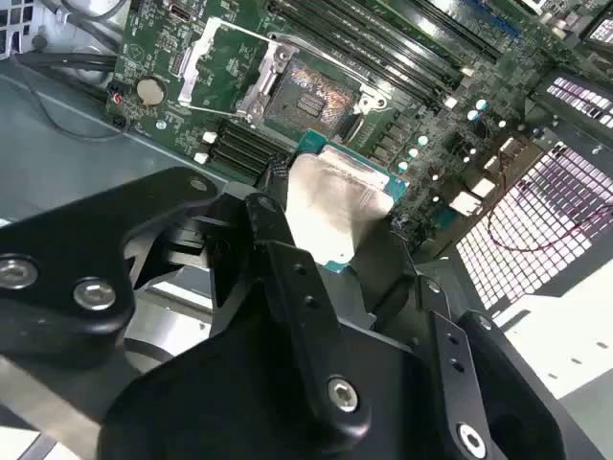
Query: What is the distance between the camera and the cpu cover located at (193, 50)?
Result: The cpu cover located at (193, 50) sits about 23.2 centimetres away.
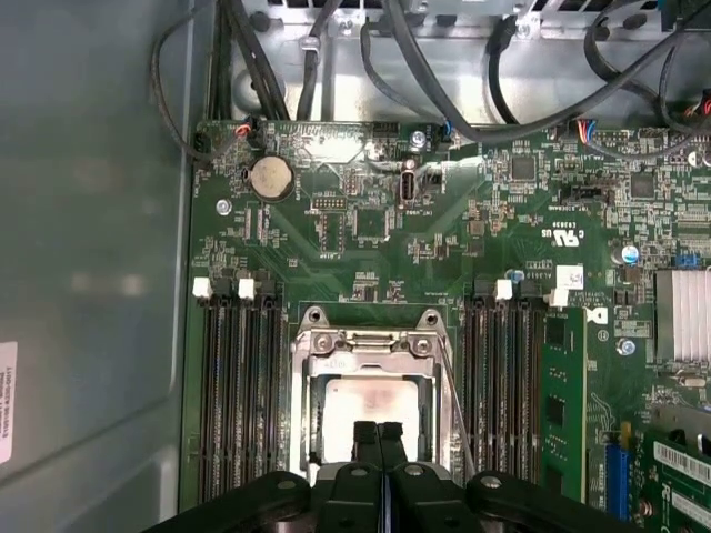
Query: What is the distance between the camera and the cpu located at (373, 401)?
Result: The cpu located at (373, 401) sits about 20.1 centimetres away.
